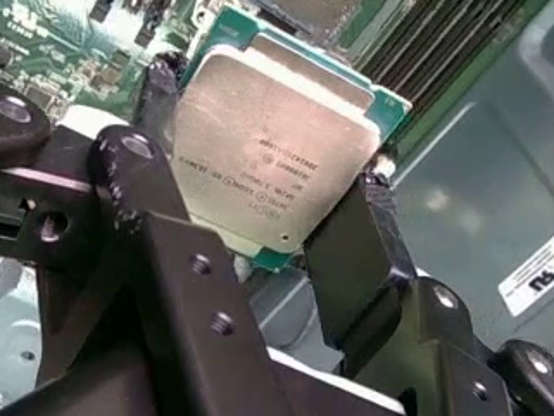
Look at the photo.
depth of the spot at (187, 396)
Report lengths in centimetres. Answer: 6.8
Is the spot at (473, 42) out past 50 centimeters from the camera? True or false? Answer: False.
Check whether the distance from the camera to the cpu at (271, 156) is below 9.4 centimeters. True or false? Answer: False.
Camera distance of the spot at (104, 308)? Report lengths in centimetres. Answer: 9.1
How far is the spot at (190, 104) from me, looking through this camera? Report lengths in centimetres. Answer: 13.7
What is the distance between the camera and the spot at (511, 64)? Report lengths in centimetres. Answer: 30.2
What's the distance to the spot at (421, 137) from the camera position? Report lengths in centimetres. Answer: 33.0
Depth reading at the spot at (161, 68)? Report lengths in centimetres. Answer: 14.3
